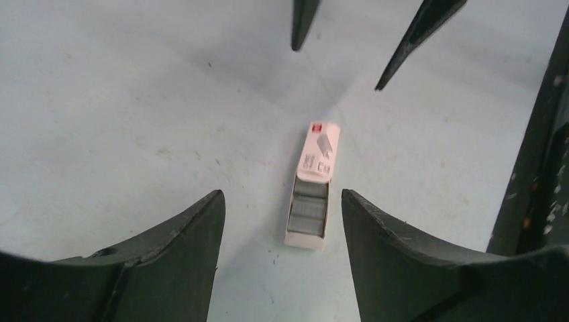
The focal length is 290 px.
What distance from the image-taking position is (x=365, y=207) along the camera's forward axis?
11.3cm

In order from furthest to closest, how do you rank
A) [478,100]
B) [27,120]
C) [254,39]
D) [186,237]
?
[254,39], [478,100], [27,120], [186,237]

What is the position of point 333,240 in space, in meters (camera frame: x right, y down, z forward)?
(0.036, 0.060, 0.221)

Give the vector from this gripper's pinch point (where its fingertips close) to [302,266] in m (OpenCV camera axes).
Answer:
(0.013, 0.058, 0.060)

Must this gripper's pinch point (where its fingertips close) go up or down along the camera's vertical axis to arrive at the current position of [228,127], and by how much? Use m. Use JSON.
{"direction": "up", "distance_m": 0.051}

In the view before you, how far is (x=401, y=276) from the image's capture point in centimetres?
7.3

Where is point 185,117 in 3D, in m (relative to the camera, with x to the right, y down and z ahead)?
(-0.099, -0.044, 0.284)

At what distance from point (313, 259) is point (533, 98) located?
12.19 inches

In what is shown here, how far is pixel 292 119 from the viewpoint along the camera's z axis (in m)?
0.287

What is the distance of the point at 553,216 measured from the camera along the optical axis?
0.236 m

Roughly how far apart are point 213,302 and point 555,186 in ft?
0.990

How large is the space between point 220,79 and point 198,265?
252 millimetres

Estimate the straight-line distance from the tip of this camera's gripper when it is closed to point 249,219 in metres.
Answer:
0.088

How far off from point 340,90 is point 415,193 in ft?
0.441

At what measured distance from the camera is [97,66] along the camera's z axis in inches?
12.69

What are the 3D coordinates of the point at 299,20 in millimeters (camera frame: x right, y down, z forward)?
(9, -93, 189)

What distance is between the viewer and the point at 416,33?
0.163 metres

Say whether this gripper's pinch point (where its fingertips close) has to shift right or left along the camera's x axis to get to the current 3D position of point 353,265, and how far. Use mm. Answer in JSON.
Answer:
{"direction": "right", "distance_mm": 31}

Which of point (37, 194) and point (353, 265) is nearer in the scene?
point (353, 265)

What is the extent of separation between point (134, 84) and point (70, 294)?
309 mm

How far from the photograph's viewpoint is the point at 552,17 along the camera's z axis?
0.409m

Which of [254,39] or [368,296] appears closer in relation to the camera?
[368,296]

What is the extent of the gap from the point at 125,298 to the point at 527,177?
327 mm

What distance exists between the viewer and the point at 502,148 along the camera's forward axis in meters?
0.276

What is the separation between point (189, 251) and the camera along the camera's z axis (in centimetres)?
9.4

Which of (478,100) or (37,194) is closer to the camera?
(37,194)

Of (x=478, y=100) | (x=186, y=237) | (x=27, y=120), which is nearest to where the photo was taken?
(x=186, y=237)
